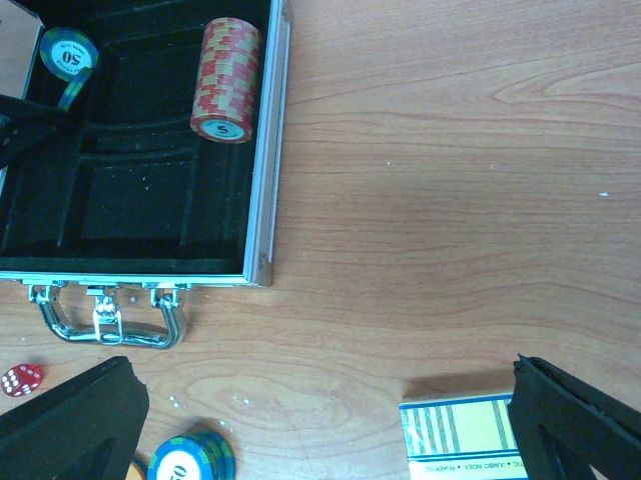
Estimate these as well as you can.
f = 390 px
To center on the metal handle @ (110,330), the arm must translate left.
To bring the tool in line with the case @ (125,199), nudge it left.
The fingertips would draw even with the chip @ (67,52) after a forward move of 0.25 m.
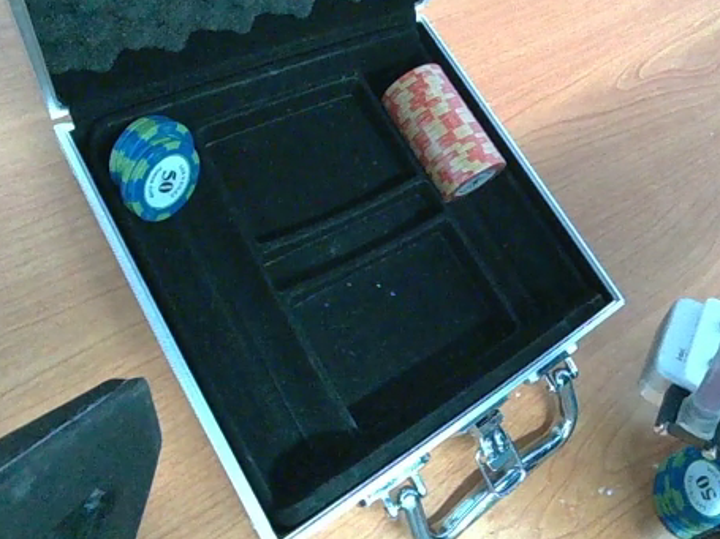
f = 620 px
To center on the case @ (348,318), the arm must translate left.
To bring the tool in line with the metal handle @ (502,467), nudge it right.
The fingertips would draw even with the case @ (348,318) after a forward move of 0.18 m.
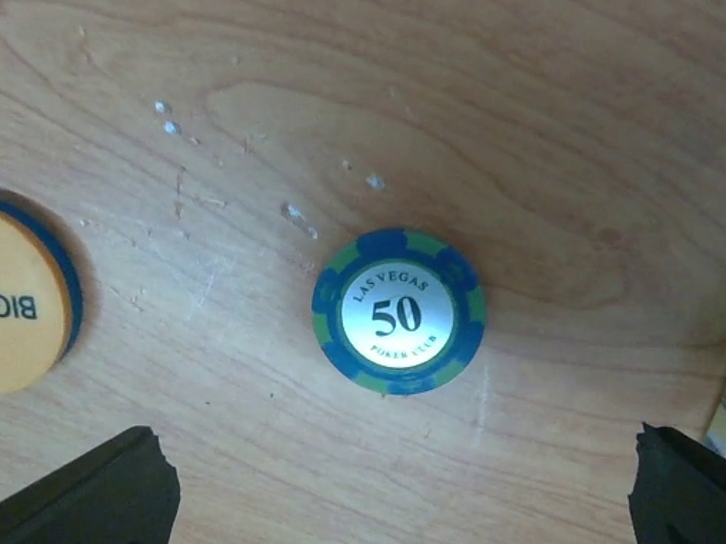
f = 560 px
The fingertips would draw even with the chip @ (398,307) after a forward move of 0.04 m.
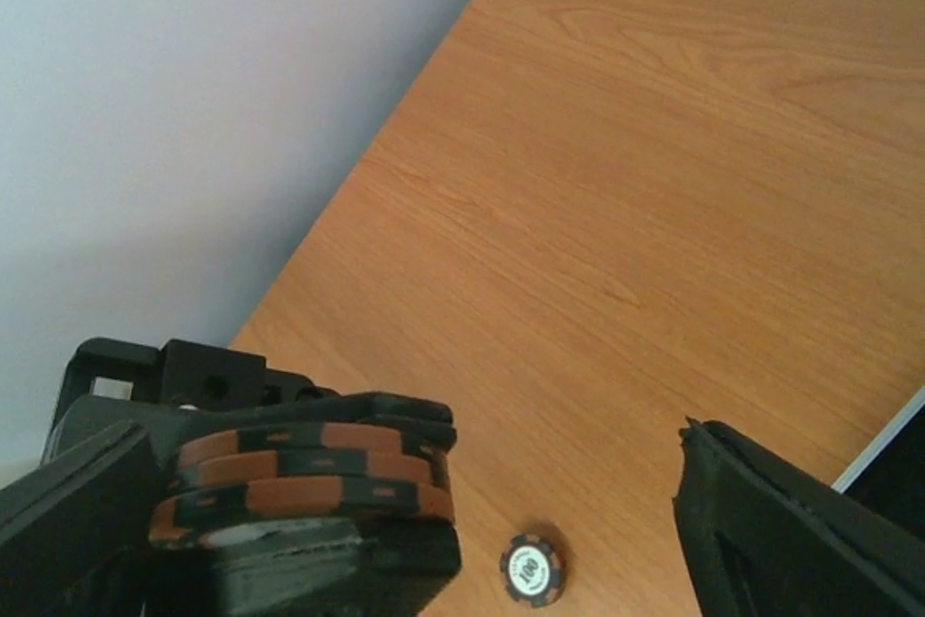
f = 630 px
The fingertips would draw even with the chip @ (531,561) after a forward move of 0.18 m.
